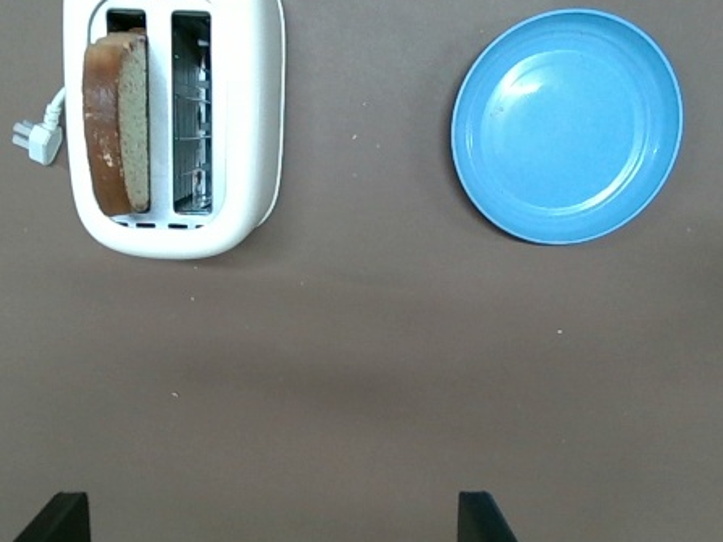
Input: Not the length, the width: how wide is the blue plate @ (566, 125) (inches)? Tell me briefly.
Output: The width of the blue plate @ (566, 125) is 7.7 inches.
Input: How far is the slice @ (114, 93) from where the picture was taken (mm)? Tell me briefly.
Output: The camera is separated from the slice @ (114, 93) by 334 millimetres.
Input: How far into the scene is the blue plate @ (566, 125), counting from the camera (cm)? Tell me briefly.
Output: Seen from the camera, the blue plate @ (566, 125) lies at a depth of 54.8 centimetres.
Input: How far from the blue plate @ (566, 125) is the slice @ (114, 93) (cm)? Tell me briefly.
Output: Straight-line distance, the slice @ (114, 93) to the blue plate @ (566, 125): 39.3 centimetres.
